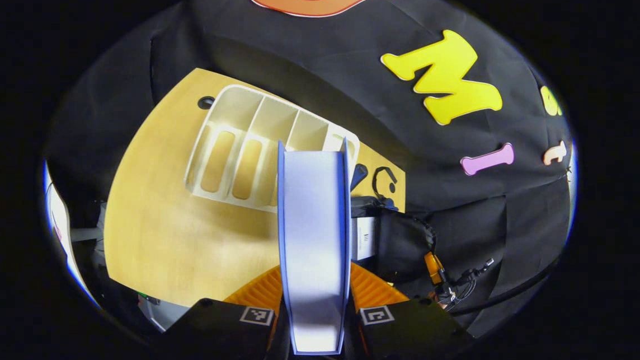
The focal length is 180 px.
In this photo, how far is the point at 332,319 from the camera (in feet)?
0.283

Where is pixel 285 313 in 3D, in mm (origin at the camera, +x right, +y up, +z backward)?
(-19, -83, -70)

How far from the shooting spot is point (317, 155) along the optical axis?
0.343 feet

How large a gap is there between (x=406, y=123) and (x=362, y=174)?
28.5 cm

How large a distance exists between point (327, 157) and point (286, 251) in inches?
2.67

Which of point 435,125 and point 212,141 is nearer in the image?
point 212,141

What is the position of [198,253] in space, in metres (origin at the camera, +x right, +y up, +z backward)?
(-0.283, -0.190, -0.307)

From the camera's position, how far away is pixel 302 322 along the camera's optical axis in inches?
3.33

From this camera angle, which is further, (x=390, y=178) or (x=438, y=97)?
(x=390, y=178)

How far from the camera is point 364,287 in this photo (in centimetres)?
9.3

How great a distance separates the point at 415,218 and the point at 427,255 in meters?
0.135

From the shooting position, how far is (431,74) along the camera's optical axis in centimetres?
32.9

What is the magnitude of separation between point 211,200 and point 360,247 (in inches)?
19.07

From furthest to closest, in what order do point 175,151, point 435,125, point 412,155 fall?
1. point 412,155
2. point 435,125
3. point 175,151

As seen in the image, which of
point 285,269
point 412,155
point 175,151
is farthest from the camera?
point 412,155

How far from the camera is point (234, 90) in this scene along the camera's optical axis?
270 mm

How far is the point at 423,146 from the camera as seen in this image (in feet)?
2.039

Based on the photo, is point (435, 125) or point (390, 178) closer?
point (435, 125)

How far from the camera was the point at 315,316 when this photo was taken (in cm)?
8.6

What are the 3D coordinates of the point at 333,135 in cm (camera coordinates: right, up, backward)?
(3.2, 11.7, -39.8)

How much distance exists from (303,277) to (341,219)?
0.157ft

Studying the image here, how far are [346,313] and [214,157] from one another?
0.439 metres

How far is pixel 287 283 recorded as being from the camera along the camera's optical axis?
90mm
